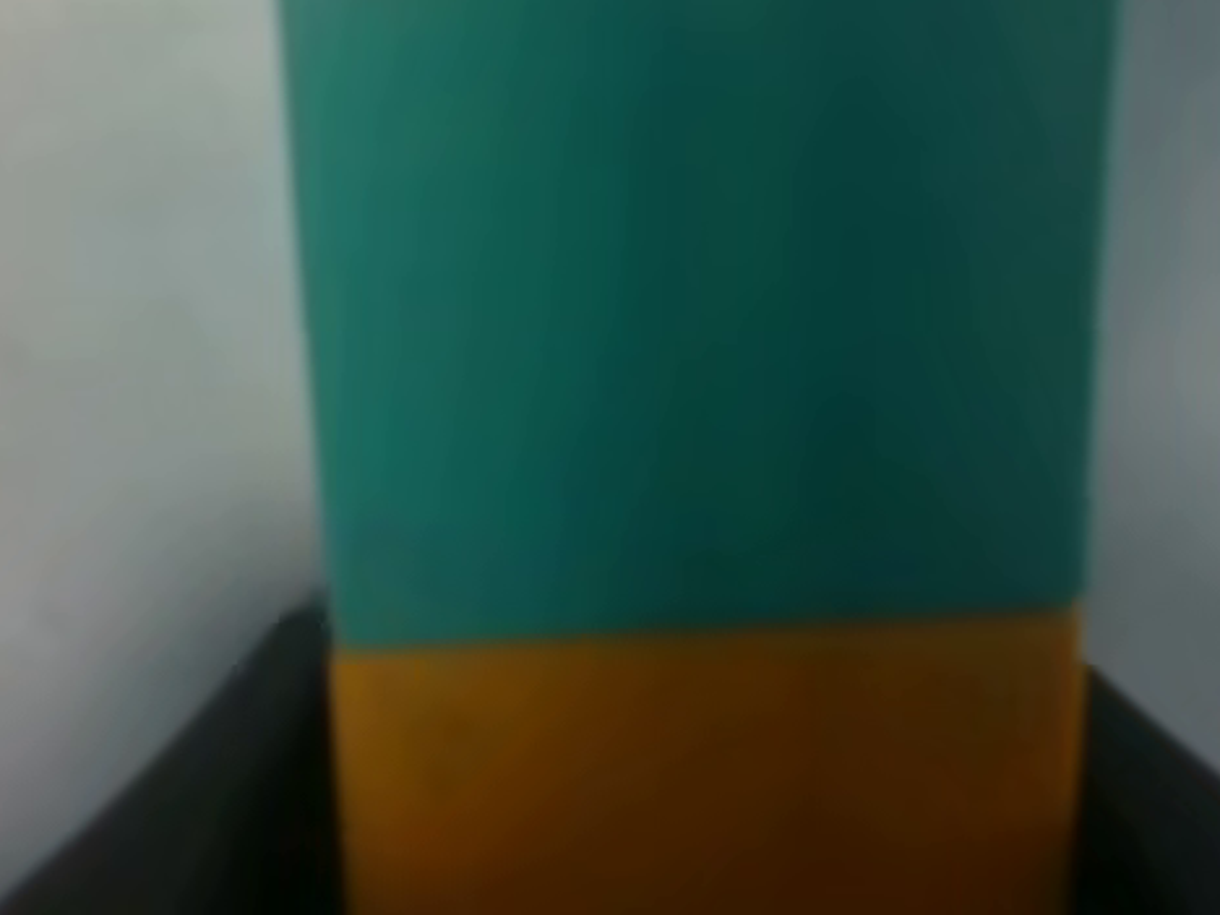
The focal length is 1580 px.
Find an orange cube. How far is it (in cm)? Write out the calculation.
Position in the image: (705, 772)
Endpoints: (336, 805), (1077, 757)
Size in pixels = √((1077 - 336)² + (805 - 757)²) = 743 px
Real size ≈ 4.7 cm
Distance from the camera = focal length · real size / size in pixels = 1580 · 4.7 / 743 = 10.0 cm
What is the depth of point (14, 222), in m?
0.115
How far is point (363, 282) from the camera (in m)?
0.088
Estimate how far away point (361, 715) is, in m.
0.094
